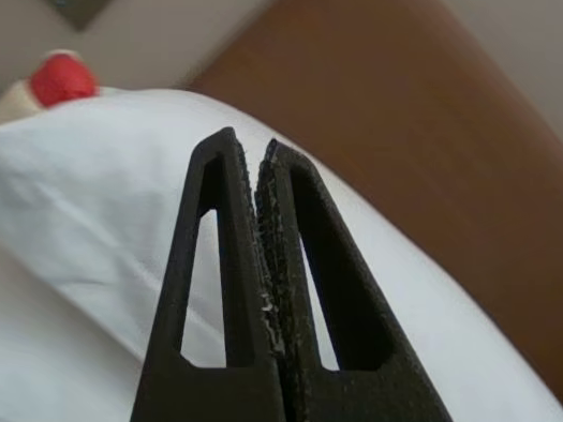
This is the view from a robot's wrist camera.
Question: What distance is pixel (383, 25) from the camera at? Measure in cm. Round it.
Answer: 85 centimetres

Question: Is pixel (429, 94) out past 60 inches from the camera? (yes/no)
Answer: No

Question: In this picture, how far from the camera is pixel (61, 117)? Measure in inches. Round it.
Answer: 18 inches

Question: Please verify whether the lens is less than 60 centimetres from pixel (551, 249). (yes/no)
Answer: No

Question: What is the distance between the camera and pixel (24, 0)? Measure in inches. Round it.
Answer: 34 inches

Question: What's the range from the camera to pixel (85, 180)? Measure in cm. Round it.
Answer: 46 centimetres

